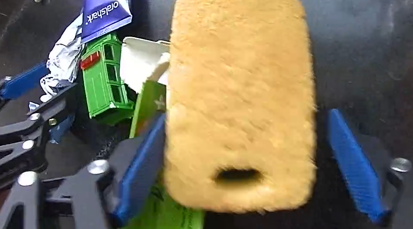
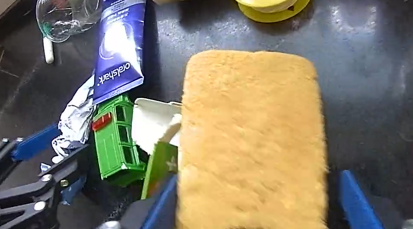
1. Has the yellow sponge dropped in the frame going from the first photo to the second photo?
Yes
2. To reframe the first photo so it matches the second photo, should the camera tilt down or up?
Up
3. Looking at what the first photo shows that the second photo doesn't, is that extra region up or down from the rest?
Down
